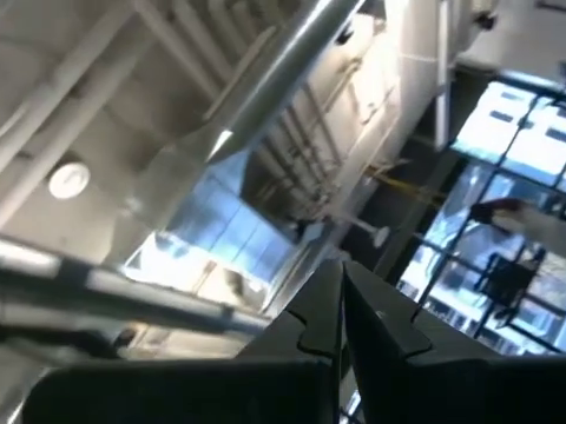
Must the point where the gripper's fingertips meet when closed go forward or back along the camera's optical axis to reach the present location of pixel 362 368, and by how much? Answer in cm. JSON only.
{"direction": "back", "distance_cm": 2.5}

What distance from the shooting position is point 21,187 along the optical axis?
1764 millimetres

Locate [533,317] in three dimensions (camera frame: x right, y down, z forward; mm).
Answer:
(2686, 1133, 3878)

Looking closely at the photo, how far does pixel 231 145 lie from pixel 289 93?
1.668ft

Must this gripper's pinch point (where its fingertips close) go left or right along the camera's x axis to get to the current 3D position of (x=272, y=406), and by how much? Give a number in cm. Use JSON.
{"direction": "left", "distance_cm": 2.0}

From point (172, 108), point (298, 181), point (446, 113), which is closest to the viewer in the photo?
point (172, 108)

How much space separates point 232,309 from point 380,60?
2.827 meters

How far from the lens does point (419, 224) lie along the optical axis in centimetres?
456.8

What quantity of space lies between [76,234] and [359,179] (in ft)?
10.444

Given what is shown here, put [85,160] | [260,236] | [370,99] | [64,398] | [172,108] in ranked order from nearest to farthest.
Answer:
[64,398] < [85,160] < [172,108] < [260,236] < [370,99]

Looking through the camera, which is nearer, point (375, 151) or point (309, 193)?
point (309, 193)

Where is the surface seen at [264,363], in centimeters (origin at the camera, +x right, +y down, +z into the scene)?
(-0.2, 1.4, 3.5)

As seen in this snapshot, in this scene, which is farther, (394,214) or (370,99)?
(394,214)

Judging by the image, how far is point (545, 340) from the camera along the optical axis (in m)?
3.785

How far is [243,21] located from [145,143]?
94.5 cm

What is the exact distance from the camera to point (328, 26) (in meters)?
2.405

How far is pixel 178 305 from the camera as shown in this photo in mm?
2057

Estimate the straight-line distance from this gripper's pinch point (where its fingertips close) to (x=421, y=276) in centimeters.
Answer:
467.6

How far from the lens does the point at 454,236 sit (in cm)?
437.3

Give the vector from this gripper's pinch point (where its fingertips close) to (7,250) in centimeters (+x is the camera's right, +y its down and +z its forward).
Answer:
(-90.8, 10.6, 119.7)

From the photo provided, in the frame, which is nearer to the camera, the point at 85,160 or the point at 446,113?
the point at 85,160

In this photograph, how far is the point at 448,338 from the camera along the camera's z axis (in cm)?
6.2

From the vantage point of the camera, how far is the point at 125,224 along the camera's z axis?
222.3 cm

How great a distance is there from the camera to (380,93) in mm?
4099

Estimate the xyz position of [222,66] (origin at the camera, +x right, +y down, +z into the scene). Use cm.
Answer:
(-36.9, -89.6, 238.3)

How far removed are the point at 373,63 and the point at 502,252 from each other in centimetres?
252.7

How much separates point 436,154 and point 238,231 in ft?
10.326
